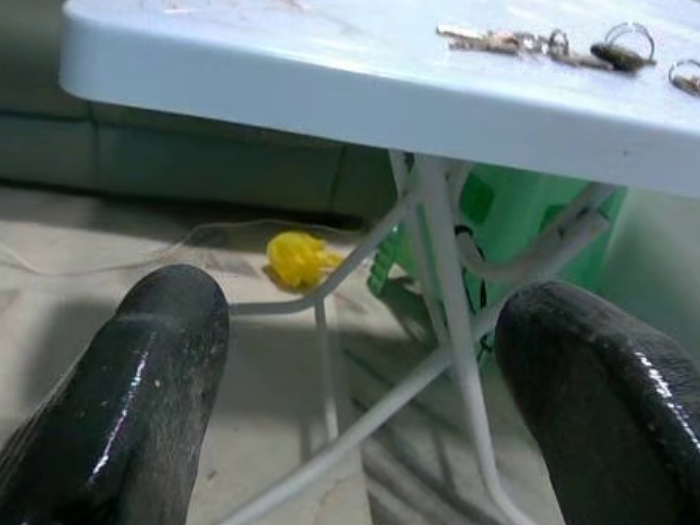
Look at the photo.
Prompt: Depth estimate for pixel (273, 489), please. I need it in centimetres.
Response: 88.8 cm

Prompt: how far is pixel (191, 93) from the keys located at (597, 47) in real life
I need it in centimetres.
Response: 30.0 cm

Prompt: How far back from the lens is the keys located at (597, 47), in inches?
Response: 18.2 in

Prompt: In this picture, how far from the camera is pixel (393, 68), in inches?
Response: 13.5 in

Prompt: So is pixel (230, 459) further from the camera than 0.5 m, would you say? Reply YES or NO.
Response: YES

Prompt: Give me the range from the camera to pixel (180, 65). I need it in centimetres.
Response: 31.9 cm

